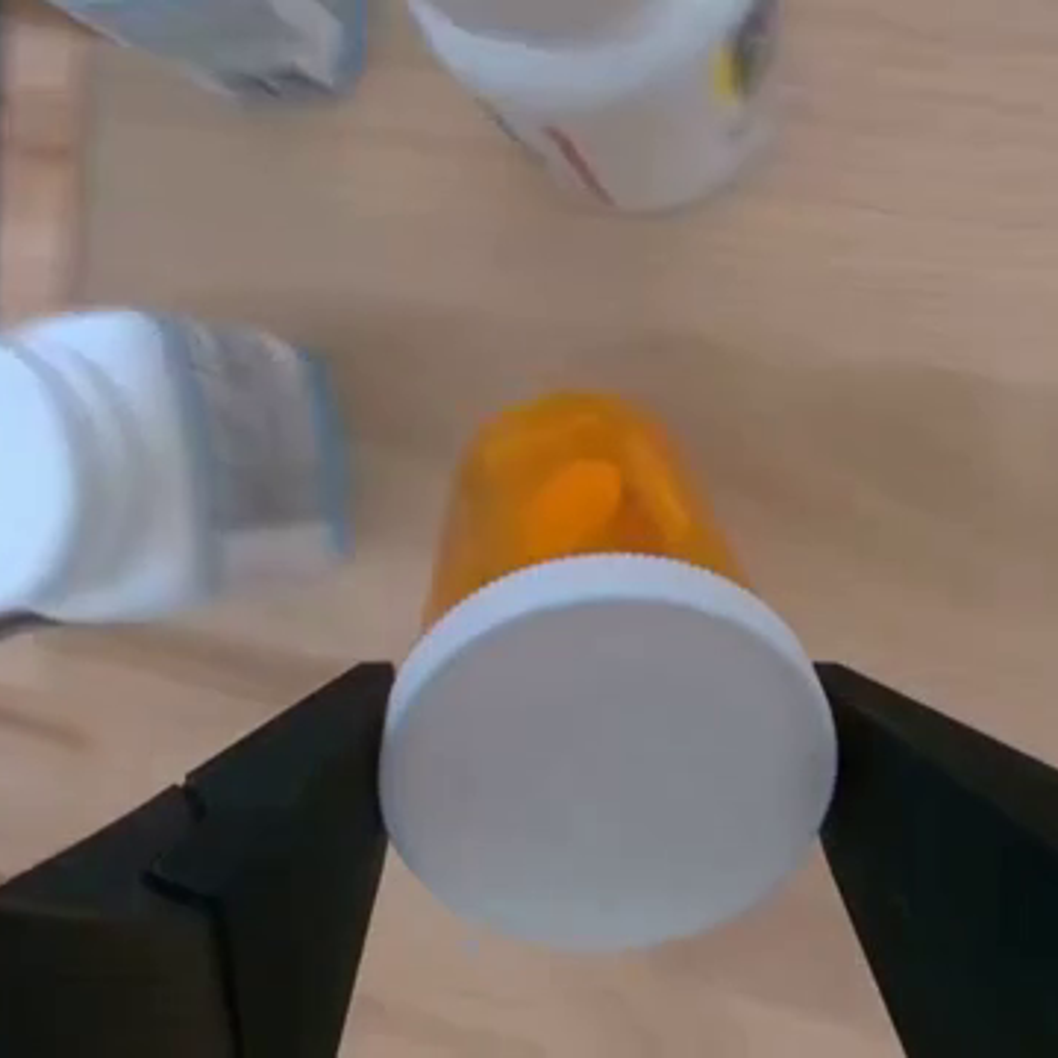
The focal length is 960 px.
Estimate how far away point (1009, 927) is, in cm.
6.8
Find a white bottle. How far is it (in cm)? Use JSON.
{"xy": [98, 454], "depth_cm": 13.1}
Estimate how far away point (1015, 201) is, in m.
0.17
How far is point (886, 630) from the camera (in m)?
0.18
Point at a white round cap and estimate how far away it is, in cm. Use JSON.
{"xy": [615, 750], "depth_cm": 9.1}
